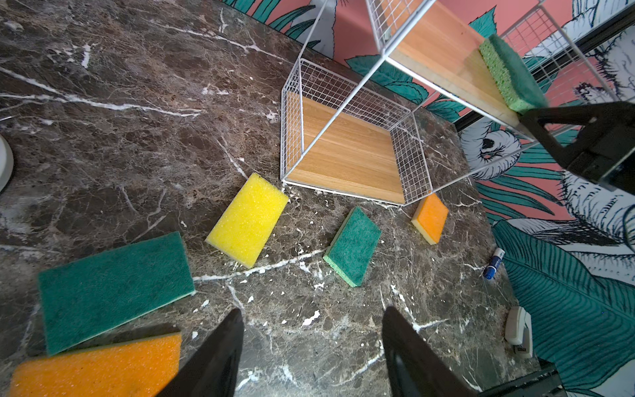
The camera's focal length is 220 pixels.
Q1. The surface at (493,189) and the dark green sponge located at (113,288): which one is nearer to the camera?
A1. The dark green sponge located at (113,288).

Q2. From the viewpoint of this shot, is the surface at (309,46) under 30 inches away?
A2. Yes.

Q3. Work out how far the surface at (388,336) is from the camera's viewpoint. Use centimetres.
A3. Roughly 8.8 centimetres.

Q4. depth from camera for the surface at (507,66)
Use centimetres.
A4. Roughly 29.3 centimetres.

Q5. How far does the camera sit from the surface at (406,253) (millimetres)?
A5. Roughly 464 millimetres.

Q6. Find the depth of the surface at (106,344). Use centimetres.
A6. Roughly 21.0 centimetres.

